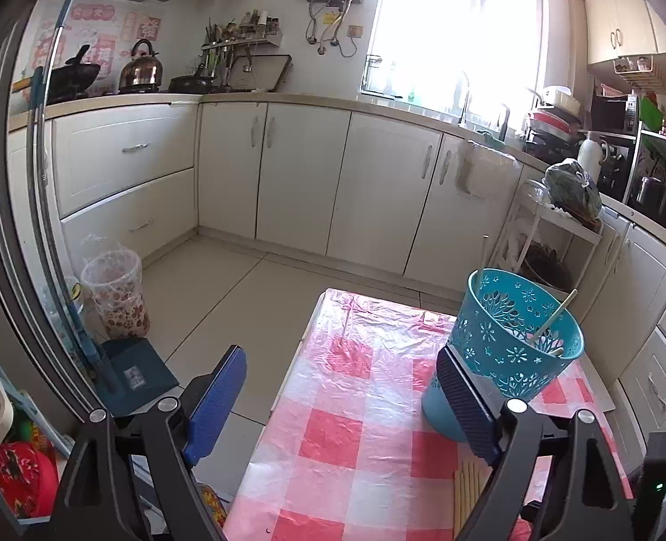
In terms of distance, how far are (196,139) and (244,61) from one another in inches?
25.86

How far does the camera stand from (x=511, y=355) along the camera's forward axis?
16.7cm

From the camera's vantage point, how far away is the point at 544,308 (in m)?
0.232

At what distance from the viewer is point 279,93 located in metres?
0.979

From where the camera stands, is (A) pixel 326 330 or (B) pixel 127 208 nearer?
(A) pixel 326 330

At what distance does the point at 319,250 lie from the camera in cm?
129.9

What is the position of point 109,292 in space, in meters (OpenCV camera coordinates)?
(-0.646, 0.060, 0.595)

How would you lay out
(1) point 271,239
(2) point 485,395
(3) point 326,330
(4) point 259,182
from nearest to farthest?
(2) point 485,395, (3) point 326,330, (4) point 259,182, (1) point 271,239

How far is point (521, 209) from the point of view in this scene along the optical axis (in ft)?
2.906

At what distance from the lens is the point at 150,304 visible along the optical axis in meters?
0.909

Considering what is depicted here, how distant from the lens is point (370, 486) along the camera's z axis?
0.621 ft

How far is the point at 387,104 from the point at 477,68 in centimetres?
65.5

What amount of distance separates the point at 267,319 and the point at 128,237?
2.254 feet

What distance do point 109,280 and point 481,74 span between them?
209.7 cm

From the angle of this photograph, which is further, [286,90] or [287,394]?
[286,90]

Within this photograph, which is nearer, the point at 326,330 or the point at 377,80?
the point at 326,330

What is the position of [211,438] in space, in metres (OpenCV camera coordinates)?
(-0.040, 0.055, 0.071)

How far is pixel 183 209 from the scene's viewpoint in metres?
1.229

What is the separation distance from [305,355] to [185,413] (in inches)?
9.73

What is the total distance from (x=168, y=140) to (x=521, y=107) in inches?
77.17

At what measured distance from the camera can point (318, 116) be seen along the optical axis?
3.277 ft

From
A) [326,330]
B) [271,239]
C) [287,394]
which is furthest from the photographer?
[271,239]

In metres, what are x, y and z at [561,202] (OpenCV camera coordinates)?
(0.805, -0.248, 0.698)
